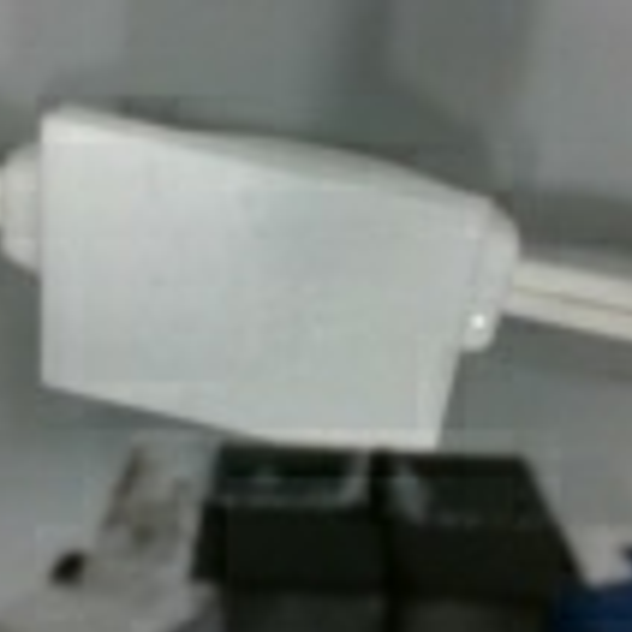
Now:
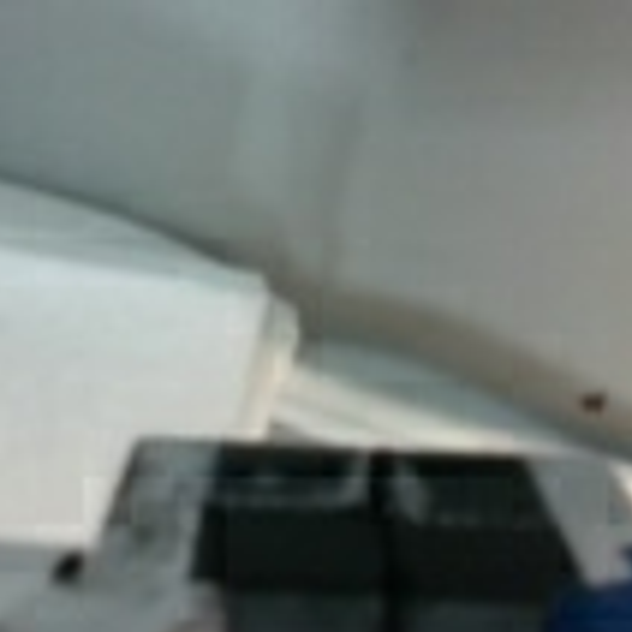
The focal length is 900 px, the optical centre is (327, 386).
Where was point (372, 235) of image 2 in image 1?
[561, 138]
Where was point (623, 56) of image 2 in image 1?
out of view
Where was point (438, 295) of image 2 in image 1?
[622, 183]
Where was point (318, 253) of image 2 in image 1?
[515, 162]
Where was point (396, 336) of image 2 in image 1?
[587, 228]
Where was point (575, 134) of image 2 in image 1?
out of view
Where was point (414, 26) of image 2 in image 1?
out of view
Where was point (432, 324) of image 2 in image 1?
[619, 212]
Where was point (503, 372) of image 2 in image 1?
out of view
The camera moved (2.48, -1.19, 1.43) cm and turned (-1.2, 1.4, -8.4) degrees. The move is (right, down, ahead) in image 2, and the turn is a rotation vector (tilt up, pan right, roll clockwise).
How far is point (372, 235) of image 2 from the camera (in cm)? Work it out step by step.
Same point in image 1: (561, 138)
Lens distortion: small
With the camera's turn undone = (561, 138) rotated by (1.2, -1.4, 8.4) degrees = (574, 155)
Parallax in x = 574 - 372 = 202 px
Pixels from centre = 574 - 327 = 247 px
Depth = (focal length × move right - pixels from centre × move ahead) / parallax = (900 × 2.48 - 247 × 1.43) / 202 = (2232 - 353.21) / 202 = 1878.79 / 202 = 9.3 cm
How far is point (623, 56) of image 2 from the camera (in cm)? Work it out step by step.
Same point in image 1: out of view, so can't triangulate
Depth by eye ≈ 8.8 cm
